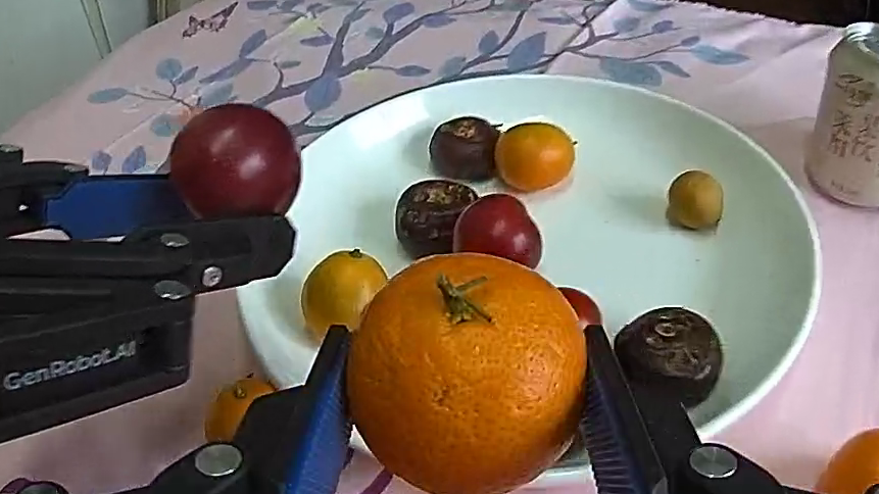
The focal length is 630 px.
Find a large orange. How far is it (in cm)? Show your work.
Position in the image: (467, 351)
Edge pixels: (348, 362), (583, 388)
Span in pixels = √((583 − 348)² + (388 − 362)²) = 236 px
True span ≈ 4.1 cm
Depth = focal length × true span ÷ span in pixels = 630 × 4.1 ÷ 236 = 10.9 cm
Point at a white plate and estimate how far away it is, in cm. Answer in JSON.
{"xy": [750, 273], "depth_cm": 25.8}
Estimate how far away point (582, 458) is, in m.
0.183
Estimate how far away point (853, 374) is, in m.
0.222
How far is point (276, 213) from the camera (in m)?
0.174
